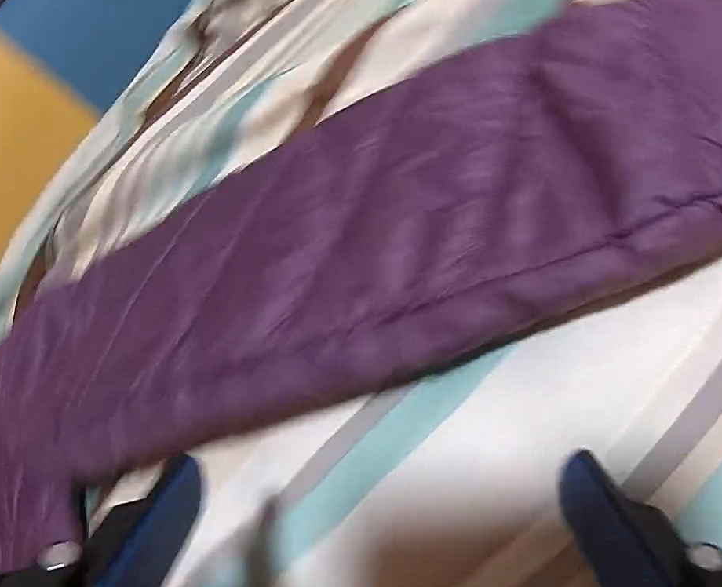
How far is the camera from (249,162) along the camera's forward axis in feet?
1.021

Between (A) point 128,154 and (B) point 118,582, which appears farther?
(A) point 128,154

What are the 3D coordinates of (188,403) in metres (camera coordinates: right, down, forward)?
(-0.075, 0.046, 0.196)

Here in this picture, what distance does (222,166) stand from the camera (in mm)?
326

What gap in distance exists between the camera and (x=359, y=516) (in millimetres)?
151

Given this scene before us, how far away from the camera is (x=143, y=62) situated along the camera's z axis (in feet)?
2.874

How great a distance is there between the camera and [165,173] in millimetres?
350

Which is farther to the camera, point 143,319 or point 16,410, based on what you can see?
point 16,410

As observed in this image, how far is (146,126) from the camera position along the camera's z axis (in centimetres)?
42.4

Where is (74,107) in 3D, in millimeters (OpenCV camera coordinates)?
(-593, -396, 826)

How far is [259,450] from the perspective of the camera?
0.188 meters

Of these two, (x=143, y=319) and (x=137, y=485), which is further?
(x=143, y=319)

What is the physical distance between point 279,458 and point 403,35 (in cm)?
26.6

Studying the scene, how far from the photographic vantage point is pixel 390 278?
0.578 feet

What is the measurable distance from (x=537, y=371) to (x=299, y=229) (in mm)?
132

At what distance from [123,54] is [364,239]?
0.959 m

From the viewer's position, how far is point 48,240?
43.8cm

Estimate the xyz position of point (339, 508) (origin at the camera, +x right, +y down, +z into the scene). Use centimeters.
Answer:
(-0.8, 7.4, 15.6)

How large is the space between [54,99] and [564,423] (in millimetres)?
1060

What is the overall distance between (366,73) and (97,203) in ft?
0.859

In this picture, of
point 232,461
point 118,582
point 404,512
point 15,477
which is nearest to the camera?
point 118,582

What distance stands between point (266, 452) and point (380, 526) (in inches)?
2.42

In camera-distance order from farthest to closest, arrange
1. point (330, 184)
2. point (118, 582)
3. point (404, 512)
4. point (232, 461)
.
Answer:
point (330, 184)
point (232, 461)
point (404, 512)
point (118, 582)
